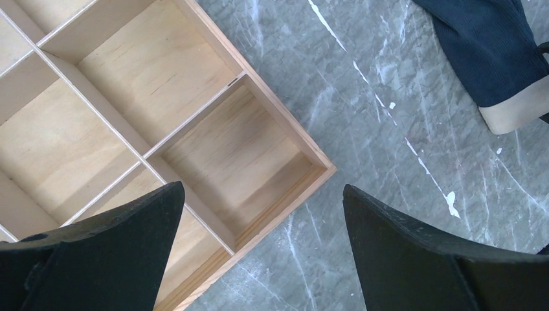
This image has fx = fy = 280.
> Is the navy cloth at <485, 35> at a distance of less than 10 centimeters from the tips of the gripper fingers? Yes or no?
no
